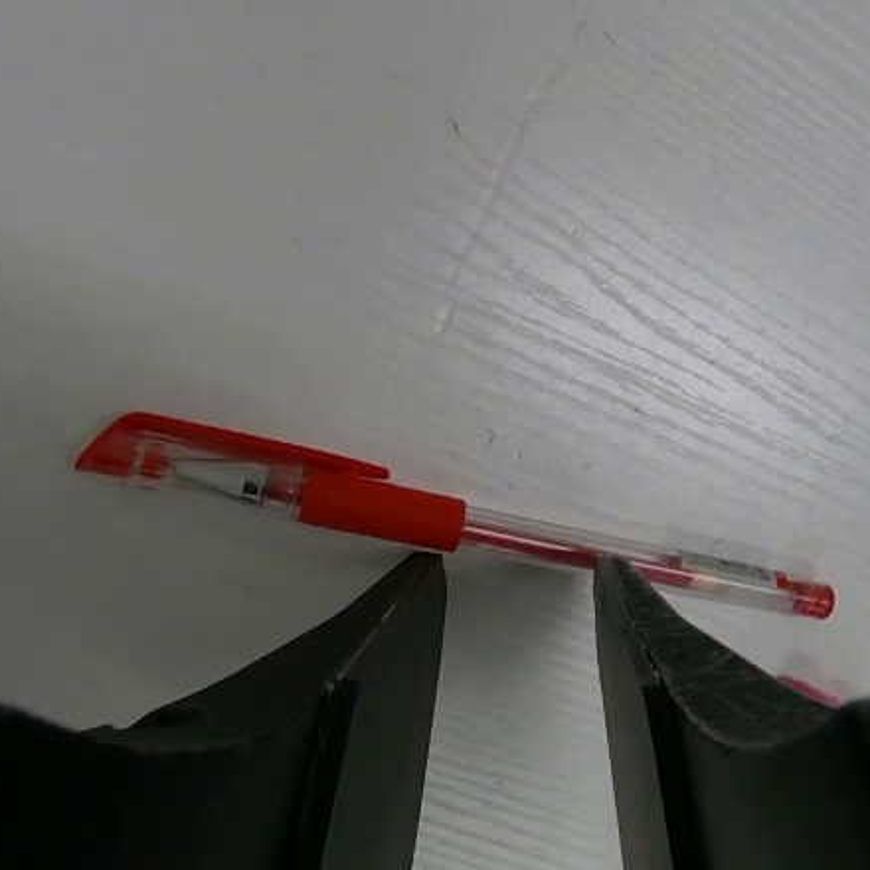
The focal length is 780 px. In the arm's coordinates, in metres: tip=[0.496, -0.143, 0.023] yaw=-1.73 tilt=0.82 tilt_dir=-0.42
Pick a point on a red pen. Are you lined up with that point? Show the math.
Red pen: at (323, 489)
Where the gripper would land if lowered vertically: (509, 564)
Gap right in the picture ≈ -0.035 m
Gap up in the picture ≈ 0.017 m
Picture right, in the arm's axes = (cos(yaw), sin(yaw)) = (cos(-1.73), sin(-1.73)) = (-0.159, -0.987)
Picture up, in the arm's axes = (-sin(yaw), cos(yaw)) = (0.987, -0.159)
Move = gap right · picture right + gap up · picture up = -0.035 · (-0.159, -0.987) + 0.017 · (0.987, -0.159) = (0.022, 0.032) m
New position = tip + move = (0.496, -0.143) + (0.022, 0.032) = (0.518, -0.111) m
Length of the move = √(0.022² + 0.032²) = 0.039 m
Lined up (within 0.02 m)? 0.039 ≥ 0.02, so no
